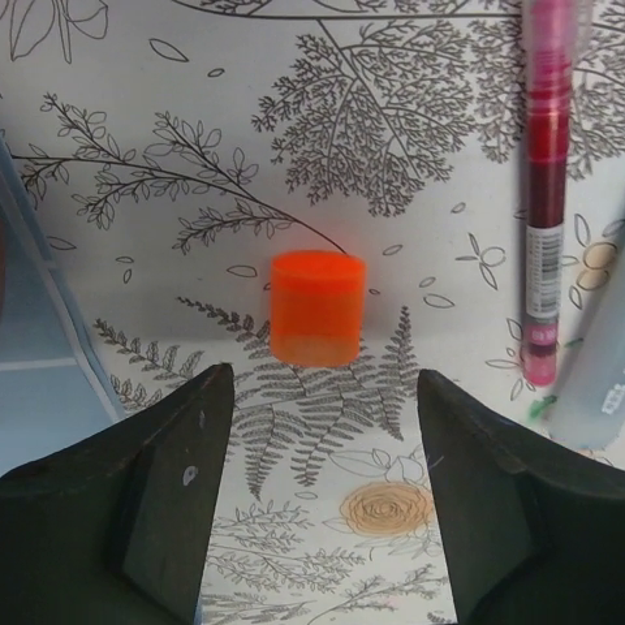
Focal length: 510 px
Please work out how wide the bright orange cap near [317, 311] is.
2.6 cm

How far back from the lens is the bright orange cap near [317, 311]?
14.1 cm

